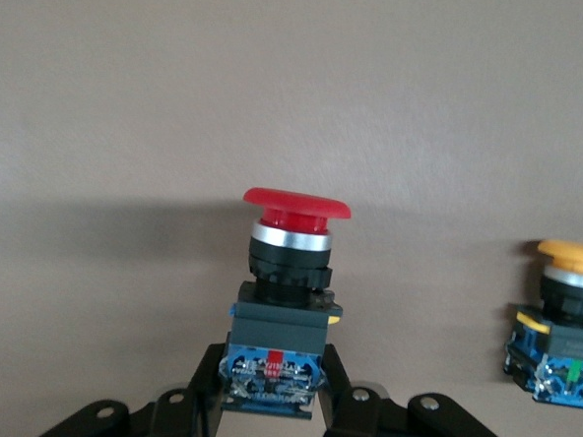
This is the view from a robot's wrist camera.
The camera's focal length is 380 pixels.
extra depth of the spot at pixel (197, 27) over the button at (293, 210):
0.062m
the spot at pixel (488, 207) observed depth:
0.194m
distance from camera to the spot at pixel (541, 158):
0.193m
the spot at pixel (455, 153) depth (from camera):
0.192m
depth at the spot at pixel (419, 141):
0.192m
real distance the spot at pixel (419, 141) to the button at (293, 210):
0.099m
